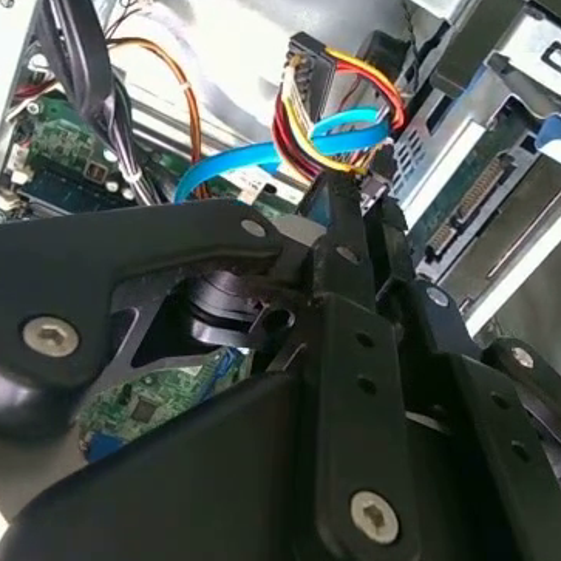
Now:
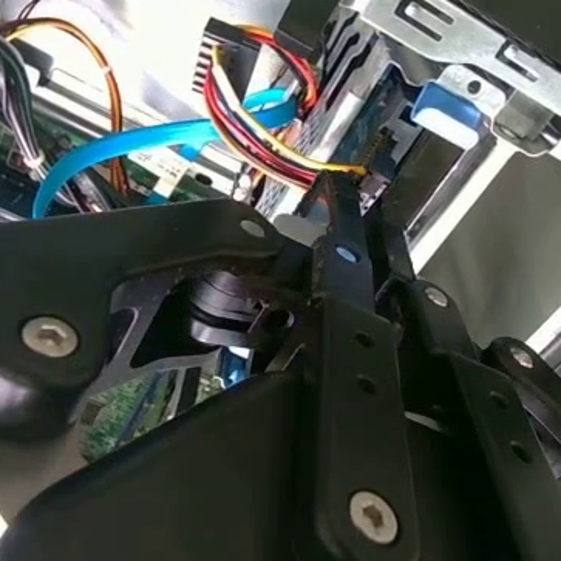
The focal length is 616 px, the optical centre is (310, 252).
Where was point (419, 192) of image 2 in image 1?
[529, 211]
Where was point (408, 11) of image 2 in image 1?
[553, 57]
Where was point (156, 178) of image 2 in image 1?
[240, 190]
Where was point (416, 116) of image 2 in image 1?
[542, 146]
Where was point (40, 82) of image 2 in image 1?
hidden
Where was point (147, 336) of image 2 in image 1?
on the gripper
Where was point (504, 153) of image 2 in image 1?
out of view
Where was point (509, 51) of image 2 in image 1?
out of view
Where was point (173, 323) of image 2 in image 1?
on the gripper
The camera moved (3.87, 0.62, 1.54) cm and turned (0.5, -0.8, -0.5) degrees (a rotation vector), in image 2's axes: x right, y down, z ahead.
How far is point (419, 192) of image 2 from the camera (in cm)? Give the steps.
Match in image 1: (529, 211)
Lens distortion: small
Corrected for the turn = (529, 211) rotated by (-0.5, 0.8, 0.5) degrees = (539, 218)
Disparity in x = 539 - 419 = 120 px
Pixels from centre = 539 - 310 = 229 px
Depth = (focal length * move right - pixels from centre * move ahead) / disparity = (616 * 3.87 - 229 * 1.54) / 120 = (2383.92 - 352.66) / 120 = 2031.26 / 120 = 16.9 cm
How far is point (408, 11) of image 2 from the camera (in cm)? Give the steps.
Match in image 1: (553, 57)
Lens distortion: small
Corrected for the turn = (553, 57) rotated by (-0.5, 0.8, 0.5) degrees = (564, 64)
Disparity in x = 564 - 408 = 156 px
Pixels from centre = 564 - 310 = 254 px
Depth = (focal length * move right - pixels from centre * move ahead) / disparity = (616 * 3.87 - 254 * 1.54) / 156 = (2383.92 - 391.16) / 156 = 1992.76 / 156 = 12.8 cm
